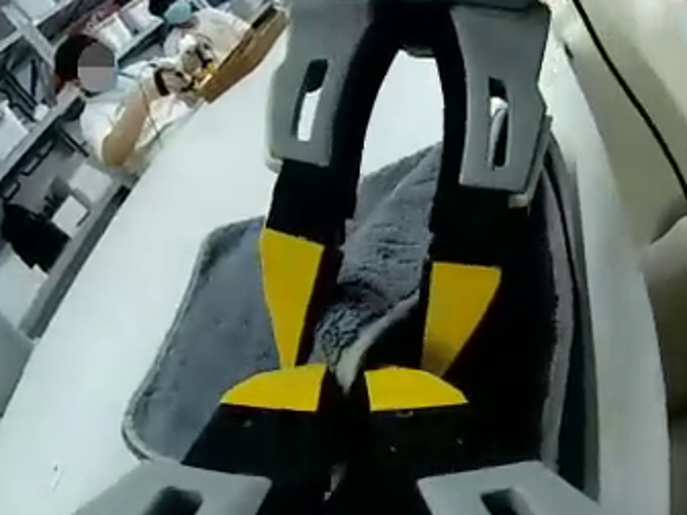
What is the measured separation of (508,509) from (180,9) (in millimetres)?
2495

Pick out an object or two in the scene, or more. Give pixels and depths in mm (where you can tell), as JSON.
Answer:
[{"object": "white table", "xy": [189, 164]}, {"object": "grey towel", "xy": [221, 307], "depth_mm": 358}]

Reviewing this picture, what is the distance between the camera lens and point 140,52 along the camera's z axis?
2865 mm

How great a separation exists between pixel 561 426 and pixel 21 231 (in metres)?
2.711

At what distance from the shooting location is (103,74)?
1.421m

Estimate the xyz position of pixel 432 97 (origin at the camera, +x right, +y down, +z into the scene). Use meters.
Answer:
(0.085, -0.148, 0.379)

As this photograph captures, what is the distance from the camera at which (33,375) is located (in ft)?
2.521

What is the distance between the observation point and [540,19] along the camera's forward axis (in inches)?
4.49

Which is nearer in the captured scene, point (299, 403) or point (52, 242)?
point (299, 403)

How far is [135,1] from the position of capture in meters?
2.600

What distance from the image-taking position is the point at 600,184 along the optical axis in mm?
204

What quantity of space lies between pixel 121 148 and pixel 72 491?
1.380m

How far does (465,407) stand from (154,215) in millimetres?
836

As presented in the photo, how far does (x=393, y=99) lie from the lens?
1.405ft

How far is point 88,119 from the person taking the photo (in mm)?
1423

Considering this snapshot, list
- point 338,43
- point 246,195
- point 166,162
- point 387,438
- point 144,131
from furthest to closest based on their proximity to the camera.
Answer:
point 144,131 → point 166,162 → point 246,195 → point 338,43 → point 387,438

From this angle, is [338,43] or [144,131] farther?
[144,131]

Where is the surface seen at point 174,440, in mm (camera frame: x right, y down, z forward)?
(-126, 146, 294)
